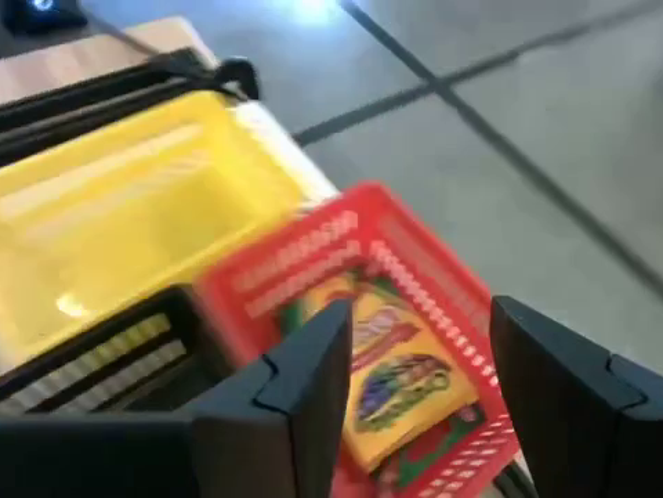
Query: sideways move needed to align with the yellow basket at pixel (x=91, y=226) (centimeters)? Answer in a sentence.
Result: Lining my fingers up with the yellow basket at pixel (x=91, y=226) takes a sideways move of 19.3cm to the left.
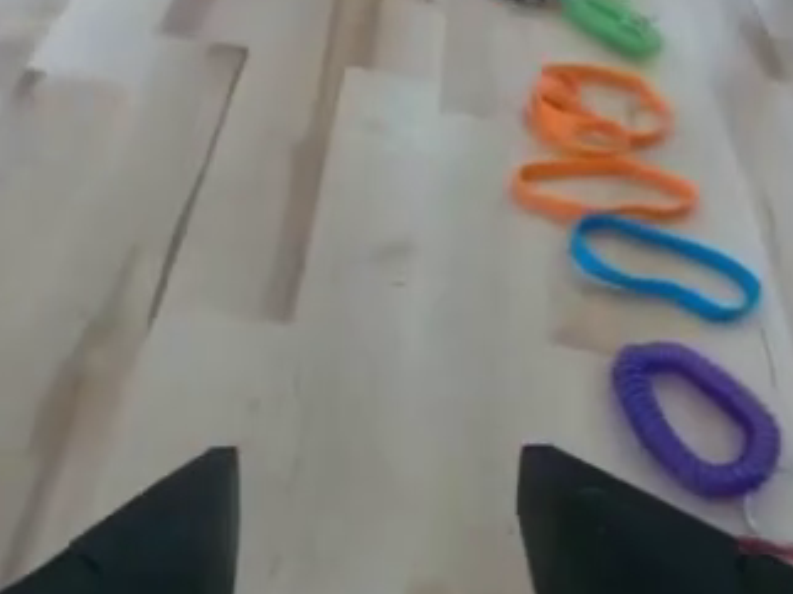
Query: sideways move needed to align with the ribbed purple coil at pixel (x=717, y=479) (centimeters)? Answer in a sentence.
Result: Lining my fingers up with the ribbed purple coil at pixel (x=717, y=479) takes a sideways move of 10.9cm to the right.
